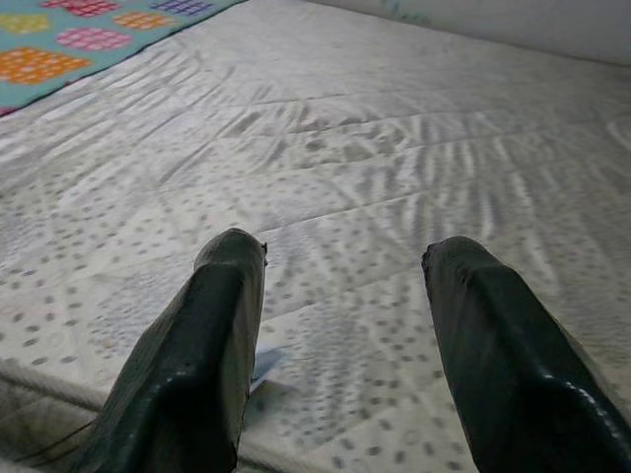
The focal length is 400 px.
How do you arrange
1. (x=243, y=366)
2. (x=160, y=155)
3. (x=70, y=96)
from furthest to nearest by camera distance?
1. (x=70, y=96)
2. (x=160, y=155)
3. (x=243, y=366)

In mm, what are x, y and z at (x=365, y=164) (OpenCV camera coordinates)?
(67, -91, 528)

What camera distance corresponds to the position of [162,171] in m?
0.456

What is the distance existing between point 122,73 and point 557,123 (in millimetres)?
778

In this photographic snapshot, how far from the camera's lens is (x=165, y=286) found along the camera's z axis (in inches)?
13.01

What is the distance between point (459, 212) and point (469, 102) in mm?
388

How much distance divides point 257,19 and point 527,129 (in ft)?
2.282

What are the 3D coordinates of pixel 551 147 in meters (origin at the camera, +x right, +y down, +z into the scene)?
(0.394, -0.143, 0.661)

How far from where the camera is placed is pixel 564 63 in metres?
1.089

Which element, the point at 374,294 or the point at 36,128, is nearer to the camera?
the point at 374,294

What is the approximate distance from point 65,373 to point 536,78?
1.082 m

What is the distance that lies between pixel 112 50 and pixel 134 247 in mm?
535

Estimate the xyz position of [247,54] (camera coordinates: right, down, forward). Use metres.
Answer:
(-0.132, -0.358, 0.800)

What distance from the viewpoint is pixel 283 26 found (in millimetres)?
989

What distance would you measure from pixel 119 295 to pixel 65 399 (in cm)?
8.4

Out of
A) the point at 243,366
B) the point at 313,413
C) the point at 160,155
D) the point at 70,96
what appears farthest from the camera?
the point at 70,96

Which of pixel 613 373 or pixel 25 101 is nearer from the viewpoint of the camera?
pixel 613 373

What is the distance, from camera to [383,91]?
2.429 feet

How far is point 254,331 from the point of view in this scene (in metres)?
0.089

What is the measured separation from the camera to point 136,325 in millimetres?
300

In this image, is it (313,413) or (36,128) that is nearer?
(313,413)

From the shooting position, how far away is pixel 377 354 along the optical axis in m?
0.307

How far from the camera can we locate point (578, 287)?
402 millimetres
